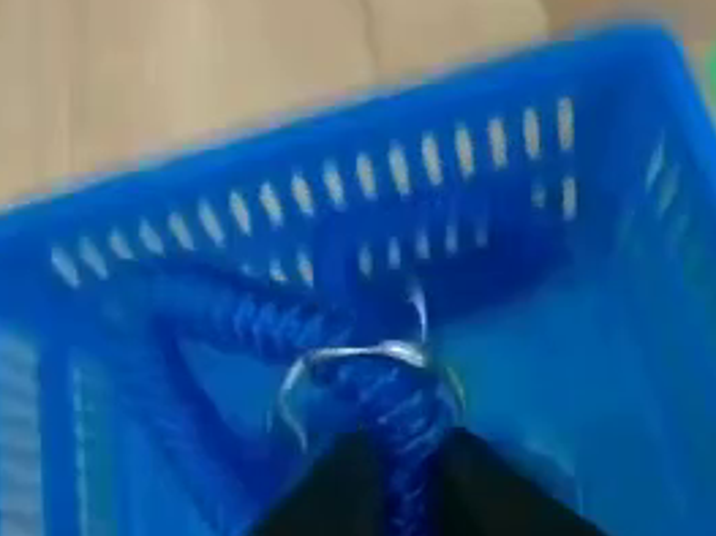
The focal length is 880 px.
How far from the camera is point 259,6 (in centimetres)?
26.8

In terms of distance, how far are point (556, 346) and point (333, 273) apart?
2.11 inches

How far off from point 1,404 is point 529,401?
0.114m

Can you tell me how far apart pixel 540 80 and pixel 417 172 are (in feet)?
0.102

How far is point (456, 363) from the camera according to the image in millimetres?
205

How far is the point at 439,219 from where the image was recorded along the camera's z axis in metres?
0.196

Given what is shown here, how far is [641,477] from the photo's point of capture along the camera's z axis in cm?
18.7

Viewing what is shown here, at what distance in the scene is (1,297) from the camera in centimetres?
18.6

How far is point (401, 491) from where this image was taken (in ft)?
0.317

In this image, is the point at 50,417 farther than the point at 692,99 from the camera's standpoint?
Yes

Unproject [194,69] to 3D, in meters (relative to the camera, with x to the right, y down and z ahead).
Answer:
(-0.049, -0.058, 0.263)

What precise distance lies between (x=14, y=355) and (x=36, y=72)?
0.407 ft

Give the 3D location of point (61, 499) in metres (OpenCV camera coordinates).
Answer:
(-0.064, 0.050, 0.185)

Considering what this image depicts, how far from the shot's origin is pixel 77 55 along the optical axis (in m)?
0.276

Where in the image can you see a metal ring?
(368, 376)

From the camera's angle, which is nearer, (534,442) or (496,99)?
(496,99)

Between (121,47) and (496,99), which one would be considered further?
(121,47)

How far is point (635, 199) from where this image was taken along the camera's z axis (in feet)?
0.604
